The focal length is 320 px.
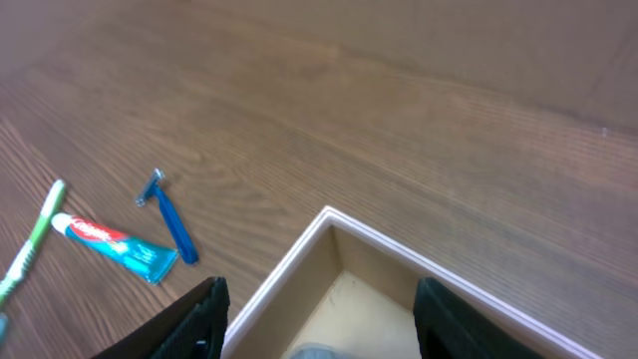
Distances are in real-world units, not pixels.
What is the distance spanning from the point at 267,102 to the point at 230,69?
107 mm

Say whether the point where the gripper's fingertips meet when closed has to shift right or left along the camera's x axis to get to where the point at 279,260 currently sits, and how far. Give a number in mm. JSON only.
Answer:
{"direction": "left", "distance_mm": 33}

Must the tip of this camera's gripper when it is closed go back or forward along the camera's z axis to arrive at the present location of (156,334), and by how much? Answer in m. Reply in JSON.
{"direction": "back", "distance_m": 0.034}

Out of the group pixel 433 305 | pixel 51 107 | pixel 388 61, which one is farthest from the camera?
pixel 51 107

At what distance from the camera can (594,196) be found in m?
0.279

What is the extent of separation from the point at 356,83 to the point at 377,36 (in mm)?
65

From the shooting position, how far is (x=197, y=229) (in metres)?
0.323

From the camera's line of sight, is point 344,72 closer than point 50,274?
No

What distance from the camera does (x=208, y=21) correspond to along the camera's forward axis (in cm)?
58.3

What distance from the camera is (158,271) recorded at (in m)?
0.293

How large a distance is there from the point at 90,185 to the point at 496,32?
481 millimetres

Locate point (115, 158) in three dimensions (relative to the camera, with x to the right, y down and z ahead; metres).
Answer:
(-0.254, -0.025, 0.406)

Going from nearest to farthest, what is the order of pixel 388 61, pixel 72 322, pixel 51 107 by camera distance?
pixel 72 322 < pixel 388 61 < pixel 51 107

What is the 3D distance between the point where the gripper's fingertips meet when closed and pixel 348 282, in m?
0.184

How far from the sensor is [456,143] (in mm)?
337

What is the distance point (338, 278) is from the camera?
27.2 cm

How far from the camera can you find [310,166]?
1.145ft

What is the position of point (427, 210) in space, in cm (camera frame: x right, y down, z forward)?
(10.2, 3.0, 29.7)

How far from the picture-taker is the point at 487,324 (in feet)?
0.214

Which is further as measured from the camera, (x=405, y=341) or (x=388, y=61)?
(x=388, y=61)

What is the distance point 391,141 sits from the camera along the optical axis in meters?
0.352

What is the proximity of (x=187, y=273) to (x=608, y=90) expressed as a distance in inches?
16.72

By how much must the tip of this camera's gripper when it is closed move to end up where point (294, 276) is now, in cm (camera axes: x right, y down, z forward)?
(-1.2, 2.2, 9.3)

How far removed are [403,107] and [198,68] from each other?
1.046ft

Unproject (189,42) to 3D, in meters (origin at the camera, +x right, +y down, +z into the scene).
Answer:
(-0.216, -0.232, 0.550)

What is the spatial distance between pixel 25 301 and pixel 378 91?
1.415 ft

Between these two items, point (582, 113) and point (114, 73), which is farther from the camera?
point (114, 73)
